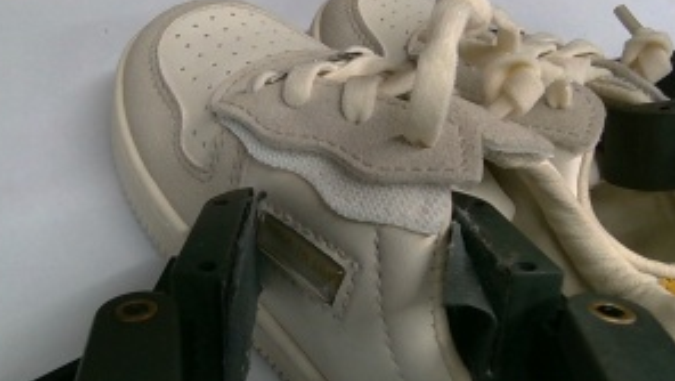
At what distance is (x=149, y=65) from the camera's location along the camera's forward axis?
0.119 m

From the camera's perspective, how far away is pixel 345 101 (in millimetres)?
95

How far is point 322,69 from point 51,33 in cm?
11.9

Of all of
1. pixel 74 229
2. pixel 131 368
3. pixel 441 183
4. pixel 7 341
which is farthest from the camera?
pixel 74 229

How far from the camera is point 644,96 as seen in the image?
128mm

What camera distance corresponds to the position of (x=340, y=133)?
0.092 metres

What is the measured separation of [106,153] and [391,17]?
104mm

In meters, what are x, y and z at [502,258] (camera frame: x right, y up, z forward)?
(0.025, -0.010, 0.076)

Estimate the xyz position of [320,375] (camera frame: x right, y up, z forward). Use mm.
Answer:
(-4, -37, 97)

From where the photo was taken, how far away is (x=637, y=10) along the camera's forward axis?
353 millimetres

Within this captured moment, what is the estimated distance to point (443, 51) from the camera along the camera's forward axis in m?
0.088

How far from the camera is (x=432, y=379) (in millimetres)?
80

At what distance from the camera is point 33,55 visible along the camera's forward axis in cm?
15.7

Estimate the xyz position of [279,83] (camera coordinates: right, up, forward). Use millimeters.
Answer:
(-12, 22, 102)

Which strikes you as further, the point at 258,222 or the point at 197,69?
the point at 197,69

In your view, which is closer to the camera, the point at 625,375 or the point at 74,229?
the point at 625,375

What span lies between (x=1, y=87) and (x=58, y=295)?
7.2cm

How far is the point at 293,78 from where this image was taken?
0.098 metres

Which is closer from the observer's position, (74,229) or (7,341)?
(7,341)

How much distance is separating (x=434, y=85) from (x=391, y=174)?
0.057 feet

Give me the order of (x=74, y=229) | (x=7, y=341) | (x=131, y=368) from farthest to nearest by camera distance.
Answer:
(x=74, y=229) → (x=7, y=341) → (x=131, y=368)

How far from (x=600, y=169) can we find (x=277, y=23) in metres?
0.095

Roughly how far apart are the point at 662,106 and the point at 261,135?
8.9cm
